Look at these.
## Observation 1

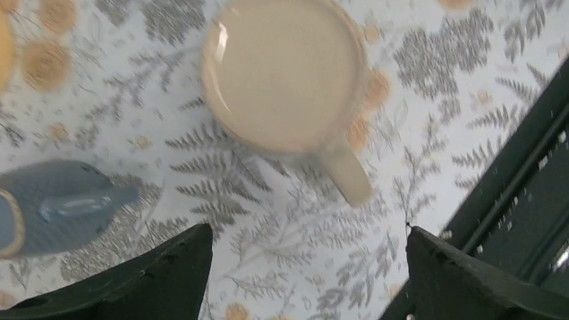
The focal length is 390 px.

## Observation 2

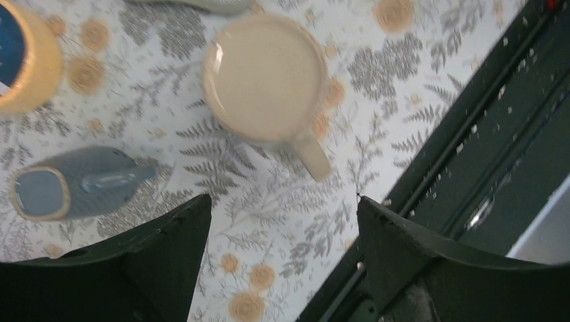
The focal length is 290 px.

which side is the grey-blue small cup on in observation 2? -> left
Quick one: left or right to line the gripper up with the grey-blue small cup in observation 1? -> left
